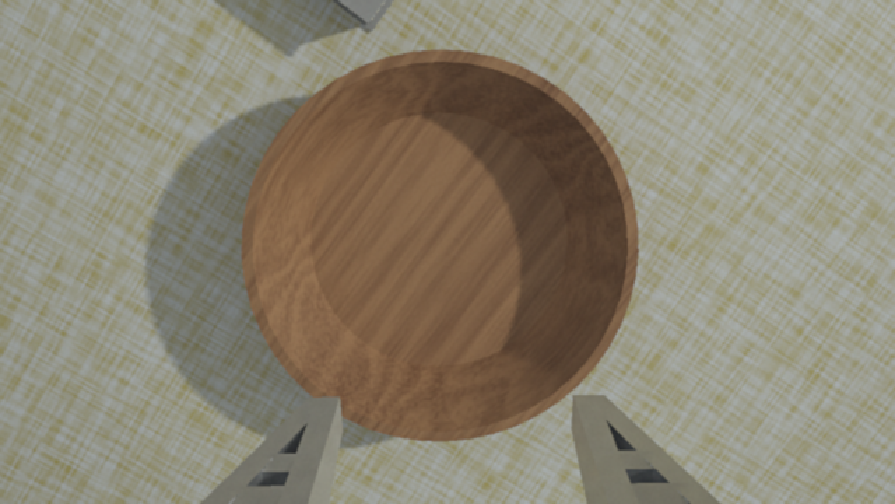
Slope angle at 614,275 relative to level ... 58°
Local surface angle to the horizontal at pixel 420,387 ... 57°
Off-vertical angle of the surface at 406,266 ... 90°
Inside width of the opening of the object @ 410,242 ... 114 mm
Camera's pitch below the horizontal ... 80°
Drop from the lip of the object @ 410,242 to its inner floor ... 22 mm
